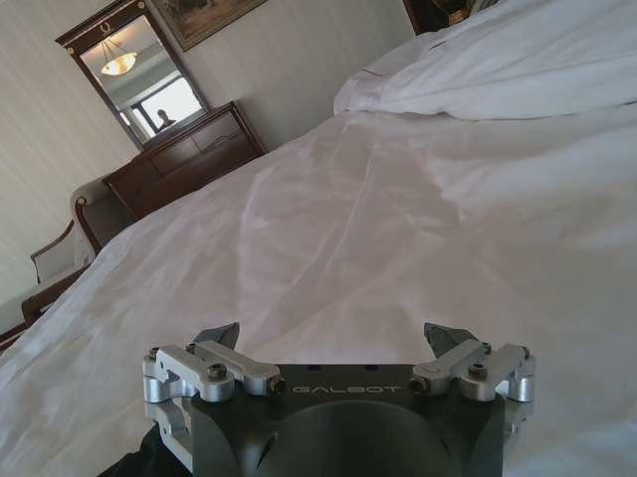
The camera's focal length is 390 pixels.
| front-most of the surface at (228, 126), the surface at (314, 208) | The surface at (314, 208) |
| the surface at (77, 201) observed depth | 2.7m |
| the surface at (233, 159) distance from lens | 3.0m |
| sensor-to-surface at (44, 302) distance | 1.7m |
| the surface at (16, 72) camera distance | 3.1m |
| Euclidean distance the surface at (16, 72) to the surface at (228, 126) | 1.8m |
